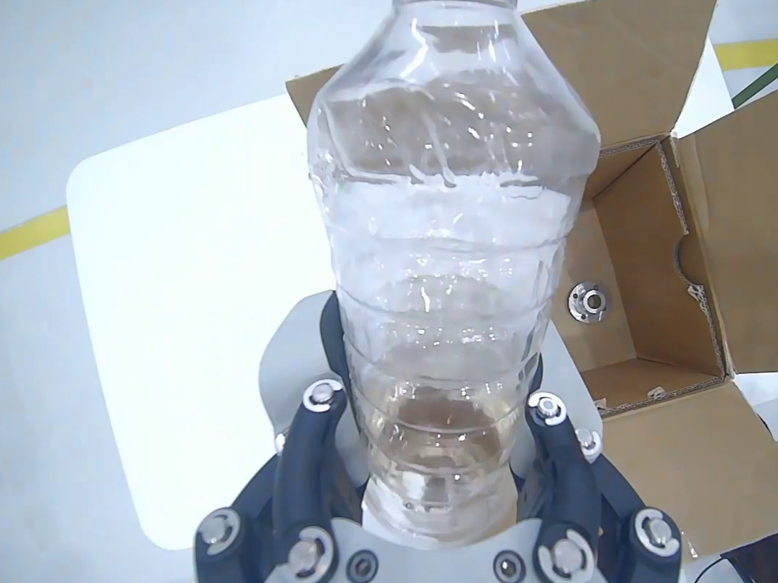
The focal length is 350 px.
The round metal flange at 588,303, as compared with the box at 711,236, is found further to the left in the image.
the depth move for the box at 711,236 to reach the round metal flange, relative to the camera, is farther
toward the round metal flange, the camera-relative depth direction for the bottle: farther
Moving the box at 711,236 over to the bottle requires a horizontal shift in the frame to the left.
